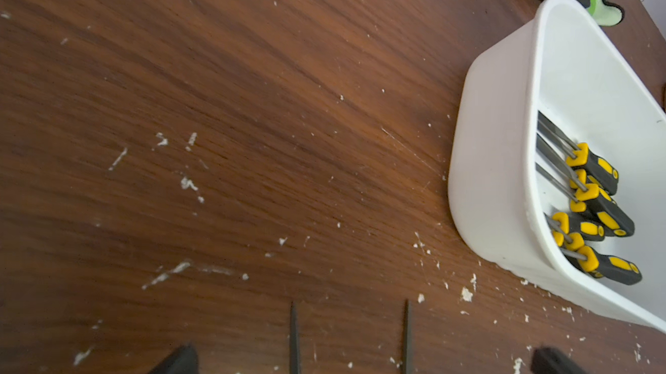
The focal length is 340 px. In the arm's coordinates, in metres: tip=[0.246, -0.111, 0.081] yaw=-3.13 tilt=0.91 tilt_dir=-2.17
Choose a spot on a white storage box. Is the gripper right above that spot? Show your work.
White storage box: pixel (558, 69)
Where the gripper would land: (271, 316)
Offset right in the image ≈ 0.200 m
Offset up in the image ≈ 0.148 m
Image right, in the arm's axes = (cos(yaw), sin(yaw)) = (cos(-3.13), sin(-3.13)) = (-1.000, -0.012)
Image up, in the arm's axes = (-sin(yaw), cos(yaw)) = (0.012, -1.000)
Move = offset right × image right + offset up × image up = 0.200 × (-1.000, -0.012) + 0.148 × (0.012, -1.000) = (-0.198, -0.150) m
Target = tip + move = (0.246, -0.111) + (-0.198, -0.150) = (0.048, -0.261) m
Distance to move = √((-0.198)² + (-0.150)²) = 0.248 m
Lined up (within 0.02 m)? 0.248 ≥ 0.02, so no
